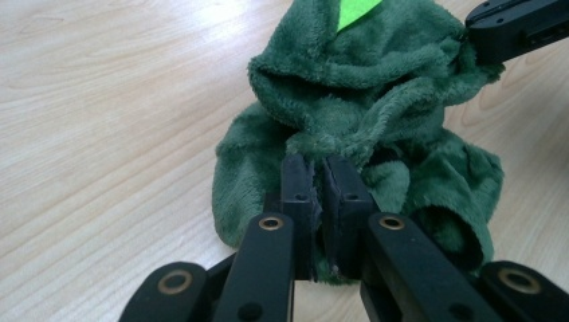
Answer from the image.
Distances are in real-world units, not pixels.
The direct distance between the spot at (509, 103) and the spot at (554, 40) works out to 11.8 cm.
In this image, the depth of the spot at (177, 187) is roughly 18.0 cm.
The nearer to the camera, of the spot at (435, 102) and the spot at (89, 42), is the spot at (435, 102).
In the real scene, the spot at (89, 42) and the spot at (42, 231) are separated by 15.1 cm, point to point.
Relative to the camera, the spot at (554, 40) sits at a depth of 13.6 cm.
